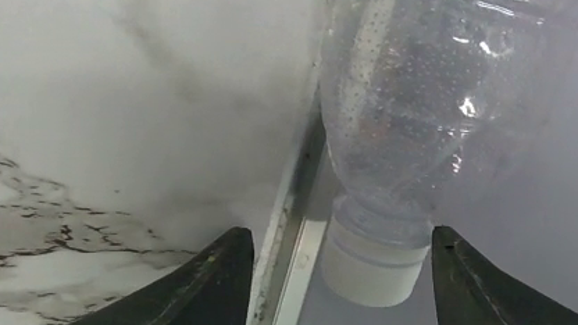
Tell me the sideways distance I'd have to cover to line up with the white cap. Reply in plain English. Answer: The side offset from the fingertips to the white cap works out to 0.008 meters right.
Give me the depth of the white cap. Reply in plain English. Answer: Seen from the camera, the white cap lies at a depth of 0.149 meters.
